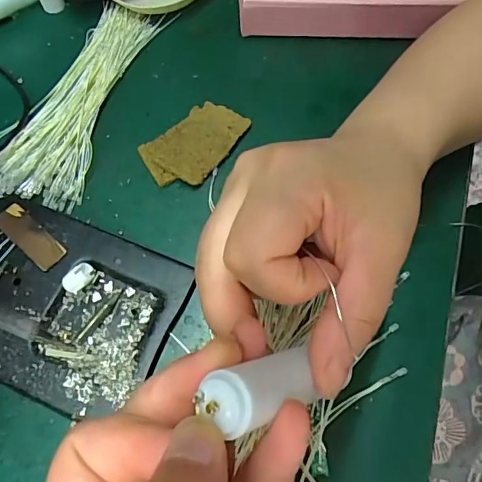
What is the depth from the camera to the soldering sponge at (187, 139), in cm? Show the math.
Opposite edges: (157, 183), (248, 118)
Actual span parallel to the image plane ≈ 8.2 cm
Span in pixels = √((248 − 157)² + (183 − 118)²) = 112 px
Focal length ≈ 450 px
Depth = focal length × actual span / span in pixels = 450 × 8.2 / 112 = 32.9 cm
